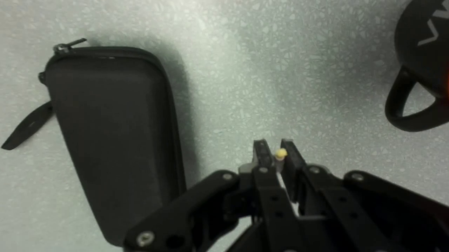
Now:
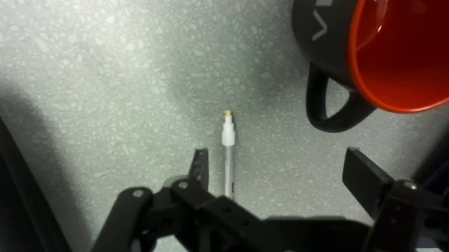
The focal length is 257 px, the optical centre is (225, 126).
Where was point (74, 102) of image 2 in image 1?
[213, 70]
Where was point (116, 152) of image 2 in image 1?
[234, 114]
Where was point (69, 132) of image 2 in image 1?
[204, 94]
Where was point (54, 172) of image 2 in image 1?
[186, 123]
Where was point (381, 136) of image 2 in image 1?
out of view
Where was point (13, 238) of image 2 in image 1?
[164, 164]
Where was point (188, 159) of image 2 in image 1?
[290, 129]
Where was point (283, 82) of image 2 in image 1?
[395, 71]
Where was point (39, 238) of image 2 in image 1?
[176, 169]
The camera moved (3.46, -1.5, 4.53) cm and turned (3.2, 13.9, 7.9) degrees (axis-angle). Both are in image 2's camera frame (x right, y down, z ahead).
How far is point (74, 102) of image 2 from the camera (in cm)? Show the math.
Same point in image 1: (213, 70)
Lens distortion: small
With the camera's turn undone = (213, 70) rotated by (-3.2, -13.9, -7.9) degrees = (142, 89)
Shift in x = 142 - 74 = 68 px
Pixels from centre = 142 - 225 = -83 px
Depth = (focal length * move right - pixels from centre * move ahead) / shift = (257 * 3.46 - (-83) * 4.53) / 68 = (889.22 - (-375.99)) / 68 = 1265.21 / 68 = 18.6 cm
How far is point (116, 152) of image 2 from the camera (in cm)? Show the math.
Same point in image 1: (234, 114)
Lens distortion: small
With the camera's turn undone = (234, 114) rotated by (-3.2, -13.9, -7.9) degrees = (170, 132)
Shift in x = 170 - 116 = 54 px
Pixels from centre = 170 - 225 = -55 px
Depth = (focal length * move right - pixels from centre * move ahead) / shift = (257 * 3.46 - (-55) * 4.53) / 54 = (889.22 - (-249.15)) / 54 = 1138.37 / 54 = 21.1 cm
